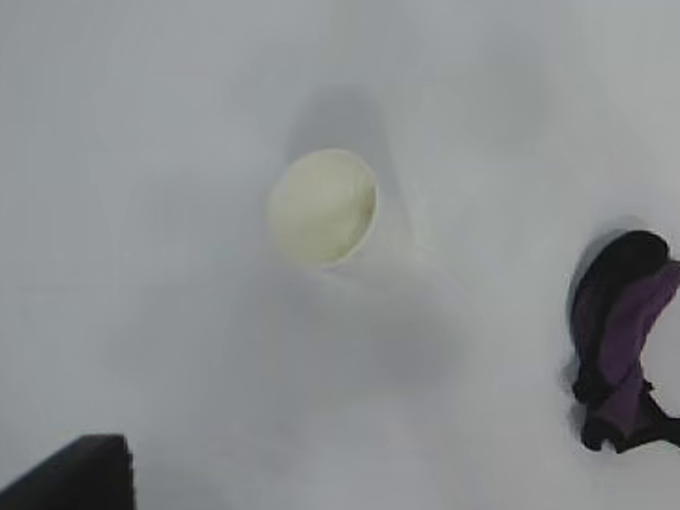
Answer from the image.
### Identify whichever of the spot at x=510, y=411 and the spot at x=192, y=357 lies farther from the camera. Answer in JSON.
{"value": "spot at x=192, y=357"}

### Let me know the depth of the spot at x=8, y=154. I need it in centimeters. Answer in JSON.
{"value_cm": 74.1}

### Say the depth of the spot at x=289, y=443. I need it in centimeters. Answer in JSON.
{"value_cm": 57.8}

### I want to know how far the spot at x=218, y=87 is from the camera. I need it in centimeters. Answer in JSON.
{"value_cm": 68.2}

### What is the depth value of the spot at x=266, y=188? I need it in centimeters. Answer in JSON.
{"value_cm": 63.9}

### Depth of the spot at x=409, y=29 from the viewer? I need it in centimeters. Answer in JSON.
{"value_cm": 63.3}

